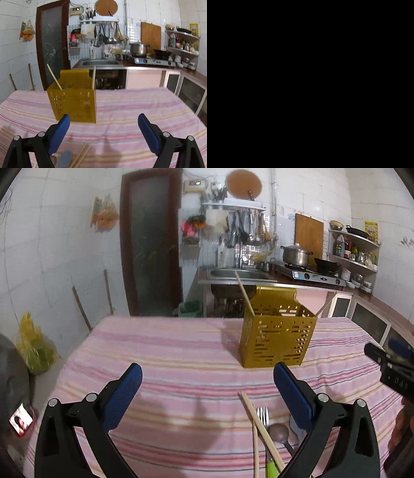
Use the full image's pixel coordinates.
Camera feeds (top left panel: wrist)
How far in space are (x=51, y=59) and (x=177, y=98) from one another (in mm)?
1800

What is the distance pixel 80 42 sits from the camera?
4.657 feet

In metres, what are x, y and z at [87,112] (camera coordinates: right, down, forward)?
(-0.052, 0.090, 0.298)

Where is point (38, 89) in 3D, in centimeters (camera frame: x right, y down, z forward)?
(-135.6, 9.4, 168.3)

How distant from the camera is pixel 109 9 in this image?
4.000 feet

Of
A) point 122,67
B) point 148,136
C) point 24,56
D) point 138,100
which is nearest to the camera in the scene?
point 148,136

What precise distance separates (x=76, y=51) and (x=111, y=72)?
73.7 cm

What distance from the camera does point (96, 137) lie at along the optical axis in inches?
10.03

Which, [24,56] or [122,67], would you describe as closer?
[122,67]

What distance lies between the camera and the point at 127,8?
1.230m

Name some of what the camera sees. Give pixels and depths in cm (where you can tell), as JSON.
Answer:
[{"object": "steel sink", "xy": [101, 63]}, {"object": "steel pot", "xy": [139, 48], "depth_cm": 113.8}, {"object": "grey spoon", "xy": [65, 159], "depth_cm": 17.6}, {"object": "gas stove", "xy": [150, 61], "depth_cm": 110.8}]

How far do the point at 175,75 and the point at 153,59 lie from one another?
0.450 metres

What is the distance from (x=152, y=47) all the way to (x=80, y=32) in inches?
48.50

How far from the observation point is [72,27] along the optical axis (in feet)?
4.295

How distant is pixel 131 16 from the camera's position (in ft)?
4.232

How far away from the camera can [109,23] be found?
1.293m

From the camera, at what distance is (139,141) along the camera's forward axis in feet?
0.757

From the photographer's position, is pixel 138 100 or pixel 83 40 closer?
pixel 138 100
